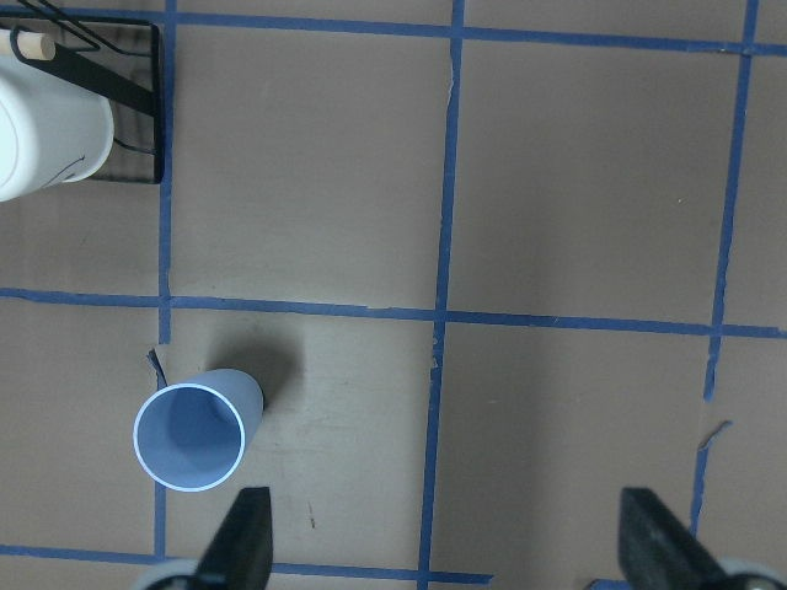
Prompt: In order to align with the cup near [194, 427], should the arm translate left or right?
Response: Left, I think.

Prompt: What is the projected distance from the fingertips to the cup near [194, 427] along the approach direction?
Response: The cup near [194, 427]: 12.1 in.

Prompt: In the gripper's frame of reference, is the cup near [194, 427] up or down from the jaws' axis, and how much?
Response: The gripper should go 3.4 in down.

